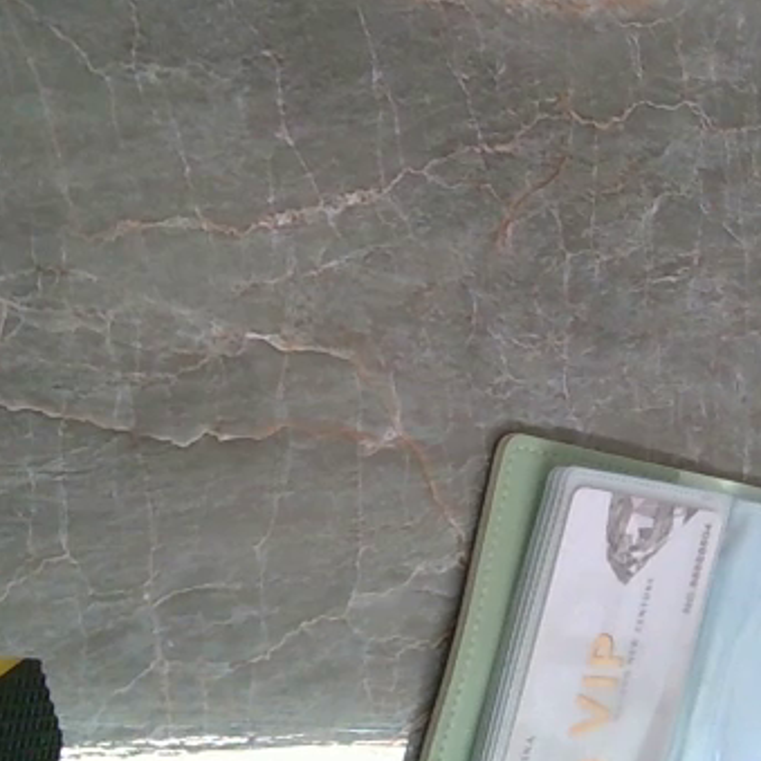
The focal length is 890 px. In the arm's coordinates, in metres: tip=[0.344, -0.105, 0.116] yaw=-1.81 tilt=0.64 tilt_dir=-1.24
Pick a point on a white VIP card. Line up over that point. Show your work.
White VIP card: pixel (580, 748)
Going straight down, the gripper lands at: (218, 492)
Gap right in the image ≈ 0.085 m
Gap up in the image ≈ -0.078 m
Image right, in the arm's axes = (cos(yaw), sin(yaw)) = (cos(-1.81), sin(-1.81)) = (-0.237, -0.972)
Image up, in the arm's axes = (-sin(yaw), cos(yaw)) = (0.972, -0.237)
Move = gap right · image right + gap up · image up = 0.085 · (-0.237, -0.972) + (-0.078) · (0.972, -0.237) = (-0.096, -0.064) m
Target = tip + move = (0.344, -0.105) + (-0.096, -0.064) = (0.248, -0.169) m
Length of the move = √((-0.096)² + (-0.064)²) = 0.115 m
Lined up to begin with (within 0.02 m)? 0.115 ≥ 0.02, so no
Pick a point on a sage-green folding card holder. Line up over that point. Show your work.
Sage-green folding card holder: pixel (524, 461)
Going straight down, the gripper lands at: (218, 492)
Gap right in the image ≈ 0.073 m
Gap up in the image ≈ -0.003 m
Image right, in the arm's axes = (cos(yaw), sin(yaw)) = (cos(-1.81), sin(-1.81)) = (-0.237, -0.972)
Image up, in the arm's axes = (-sin(yaw), cos(yaw)) = (0.972, -0.237)
Move = gap right · image right + gap up · image up = 0.073 · (-0.237, -0.972) + (-0.003) · (0.972, -0.237) = (-0.020, -0.070) m
Target = tip + move = (0.344, -0.105) + (-0.020, -0.070) = (0.324, -0.175) m
Length of the move = √((-0.020)² + (-0.070)²) = 0.073 m
Lined up to begin with (within 0.02 m)? 0.073 ≥ 0.02, so no
